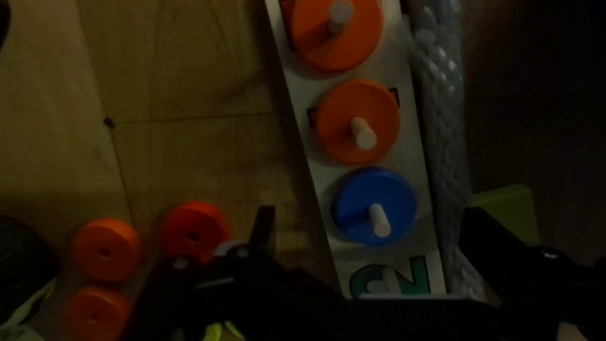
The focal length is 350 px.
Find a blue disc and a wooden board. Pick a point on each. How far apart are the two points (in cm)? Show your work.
Blue disc: pixel (355, 201), depth: about 15.8 cm
Wooden board: pixel (301, 92), depth: about 15.4 cm
Gap in the image plane: about 5.5 cm
Depth gap = 15.8 - 15.4 = 0.4 cm
Straight-line distance = sqrt(gap in the image plane^2 + depth gap^2) = sqrt(5.5^2 + 0.4^2) = 5.5 cm
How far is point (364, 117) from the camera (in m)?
0.145
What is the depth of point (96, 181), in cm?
19.1
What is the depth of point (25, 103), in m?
0.180
